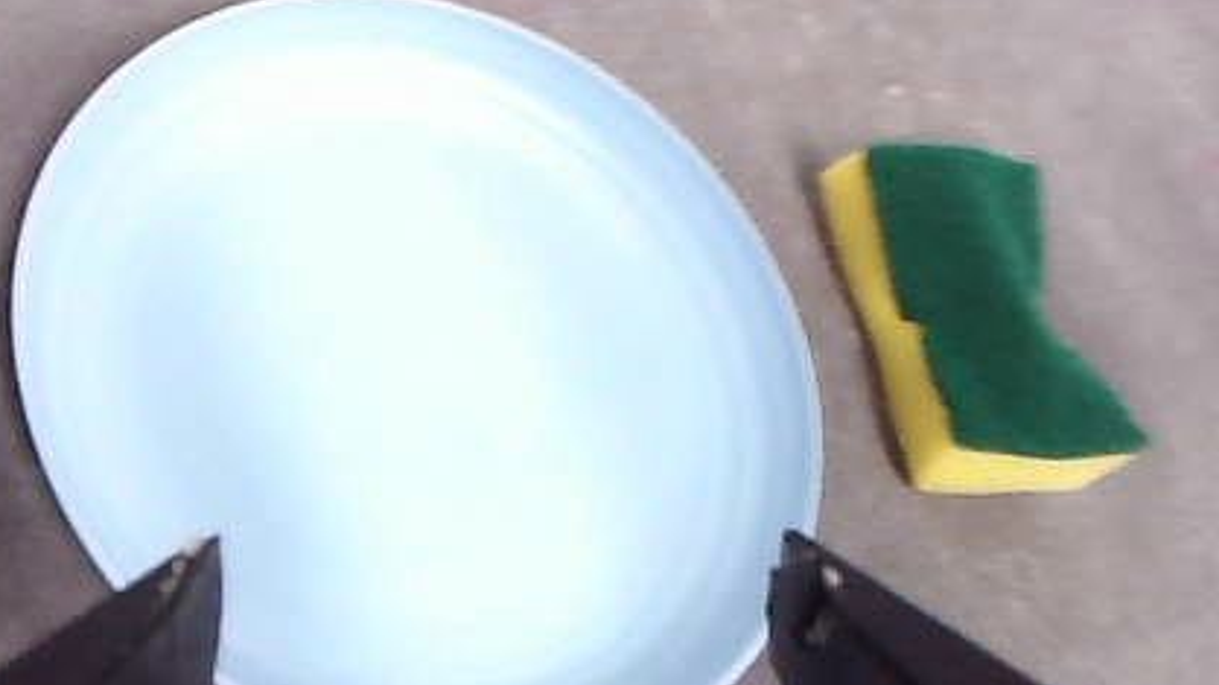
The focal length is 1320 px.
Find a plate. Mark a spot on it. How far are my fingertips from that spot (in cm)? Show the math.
Where the fingertips would meet: pixel (496, 581), depth ≈ 13.3 cm
Plate: pixel (415, 377), depth ≈ 33.7 cm
Ahead = object depth - fingertip depth = 33.7 - 13.3 = 20.4 cm
Right of the fingertips ≈ -2.1 cm
Down from the fingertips ≈ -1.1 cm
Straight-line distance = √(ahead² + right² + down²) = √(20.4² + (-2.1)² + (-1.1)²) = 20.5 cm
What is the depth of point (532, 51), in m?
0.38
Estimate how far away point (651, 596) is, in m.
0.33
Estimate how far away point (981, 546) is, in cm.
39.4
